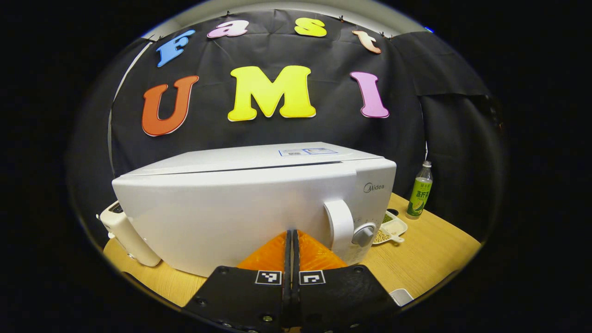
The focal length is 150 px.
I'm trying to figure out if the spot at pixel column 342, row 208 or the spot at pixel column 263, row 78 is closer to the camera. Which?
The spot at pixel column 342, row 208

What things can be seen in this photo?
There is a white microwave, a bottle with a green label, colourful letters on a black curtain, a wooden table and a black gripper.

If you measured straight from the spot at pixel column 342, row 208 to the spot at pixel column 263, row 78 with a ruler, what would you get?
Around 592 mm

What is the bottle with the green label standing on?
The bottle is standing on the wooden table.

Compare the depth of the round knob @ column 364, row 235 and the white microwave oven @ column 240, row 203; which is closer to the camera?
The white microwave oven

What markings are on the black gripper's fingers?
Black and white square tag patterns

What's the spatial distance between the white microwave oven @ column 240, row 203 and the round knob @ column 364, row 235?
Around 149 mm

